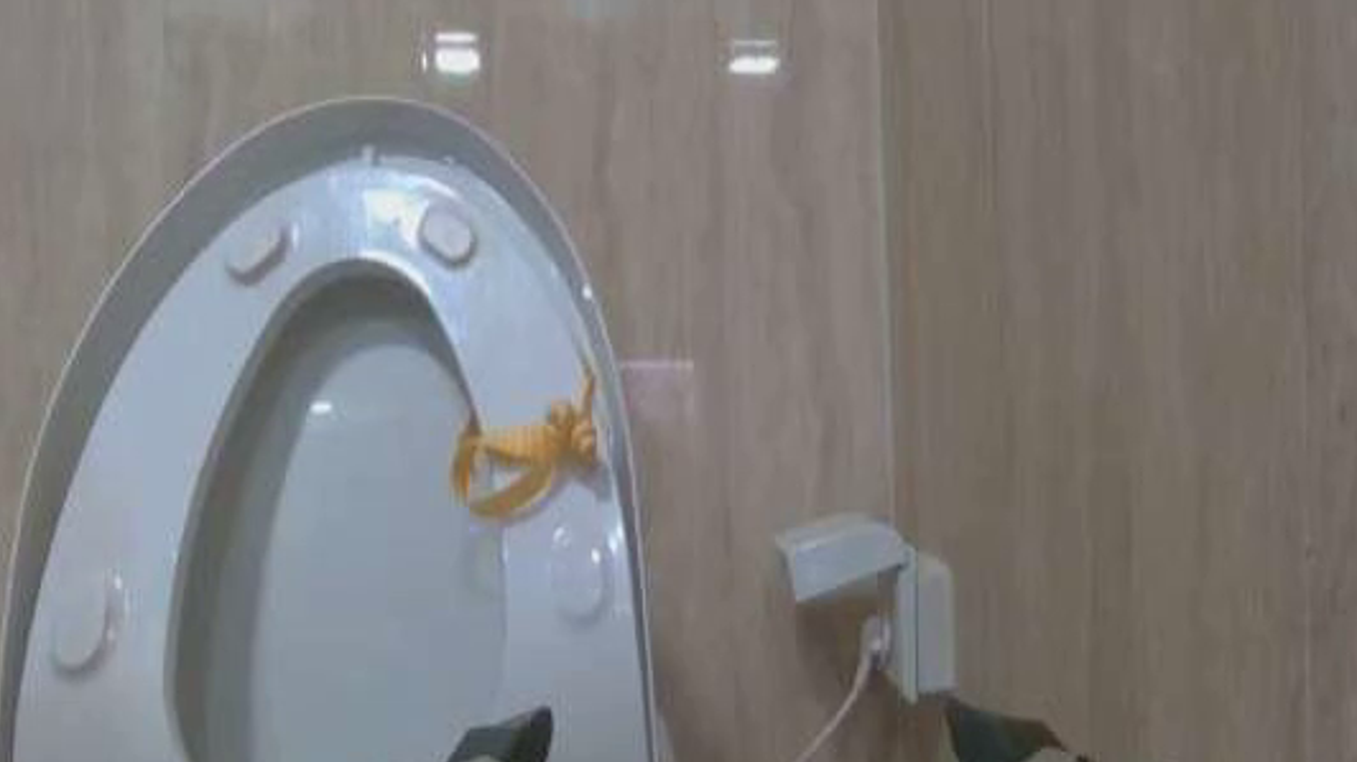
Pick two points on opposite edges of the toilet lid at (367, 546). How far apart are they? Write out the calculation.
Real span ≈ 38.9 cm
Opposite edges: (9, 592), (634, 512)
Span in pixels = √((634 - 9)² + (592 - 512)²) = 630 px
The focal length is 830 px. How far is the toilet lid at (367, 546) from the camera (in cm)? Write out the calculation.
Distance = focal length × real span / span in pixels = 830 × 38.9 / 630 = 51.2 cm
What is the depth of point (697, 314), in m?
0.881
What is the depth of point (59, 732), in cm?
48.8
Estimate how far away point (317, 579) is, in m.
0.579
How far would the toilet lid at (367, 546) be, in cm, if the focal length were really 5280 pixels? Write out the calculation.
Distance = focal length × real span / span in pixels = 5280 × 38.9 / 630 = 326.0 cm
